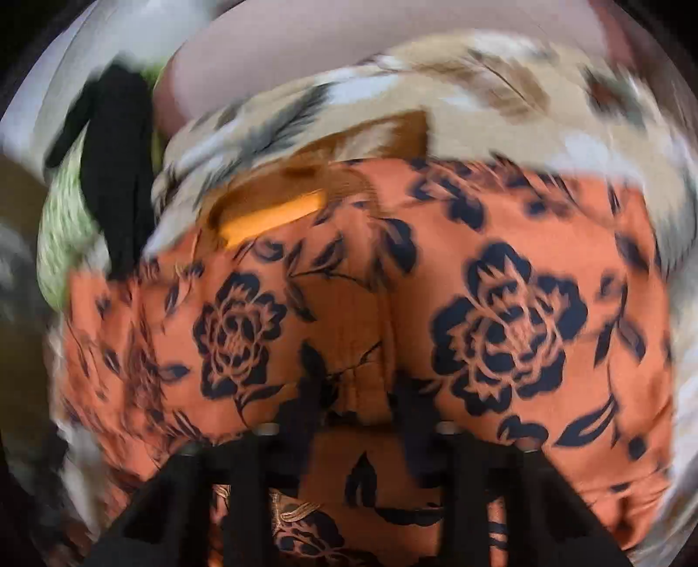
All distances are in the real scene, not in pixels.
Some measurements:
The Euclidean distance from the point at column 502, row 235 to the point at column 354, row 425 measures 4in.
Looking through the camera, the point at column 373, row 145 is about 7in away.
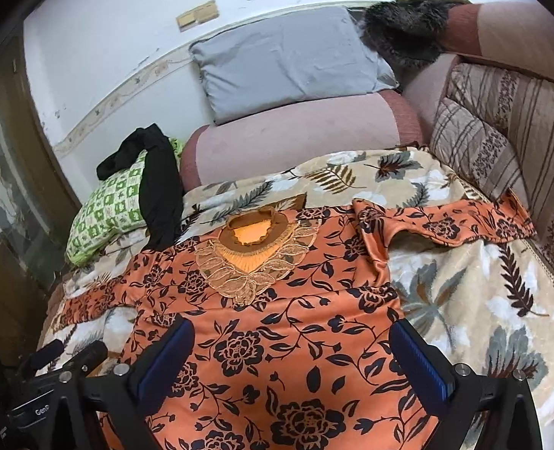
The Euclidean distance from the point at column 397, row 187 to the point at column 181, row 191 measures 24in.
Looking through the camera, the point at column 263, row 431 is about 7in away.
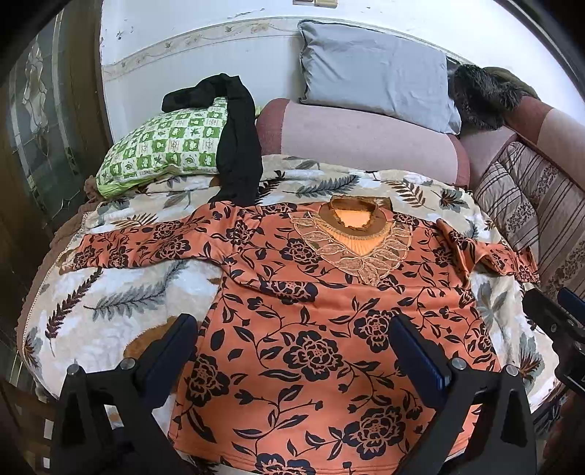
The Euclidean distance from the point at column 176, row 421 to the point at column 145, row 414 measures 9in.
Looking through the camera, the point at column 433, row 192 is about 23in away.
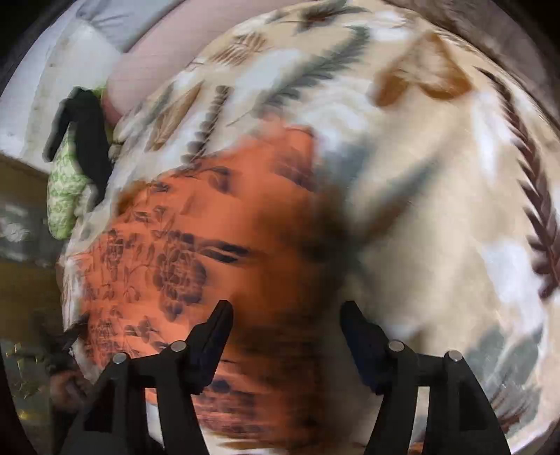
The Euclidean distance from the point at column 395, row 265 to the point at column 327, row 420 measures 4in.
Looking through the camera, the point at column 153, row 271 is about 7in away.
